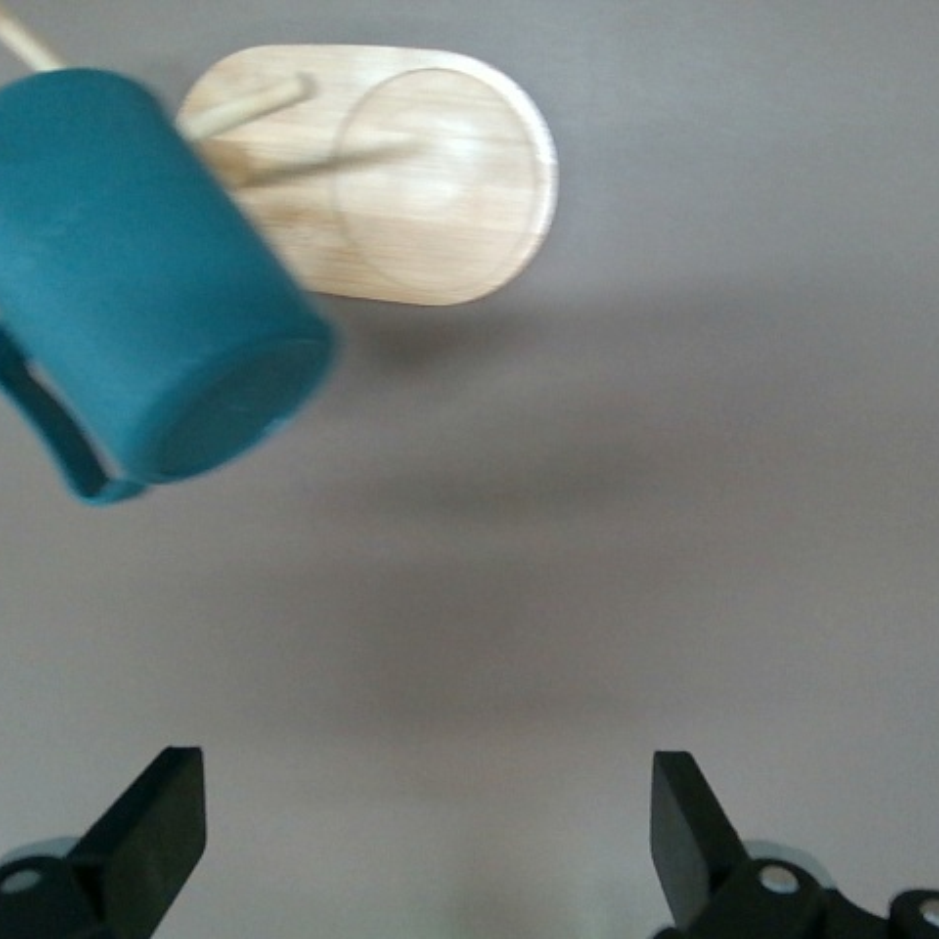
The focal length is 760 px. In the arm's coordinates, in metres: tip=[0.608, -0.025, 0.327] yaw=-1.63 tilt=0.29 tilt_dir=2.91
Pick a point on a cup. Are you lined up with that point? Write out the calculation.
Cup: pixel (124, 274)
Where the gripper would land: (488, 381)
Gap right in the image ≈ -0.085 m
Gap up in the image ≈ 0.096 m
Image right, in the arm's axes = (cos(yaw), sin(yaw)) = (cos(-1.63), sin(-1.63)) = (-0.059, -0.998)
Image up, in the arm's axes = (-sin(yaw), cos(yaw)) = (0.998, -0.059)
Move = gap right * image right + gap up * image up = -0.085 * (-0.059, -0.998) + 0.096 * (0.998, -0.059) = (0.101, 0.079) m
Goal = tip + move = (0.608, -0.025) + (0.101, 0.079) = (0.709, 0.054) m
Length of the move = sqrt(0.101^2 + 0.079^2) = 0.128 m
Lined up (within 0.02 m)? 0.128 >= 0.02, so no
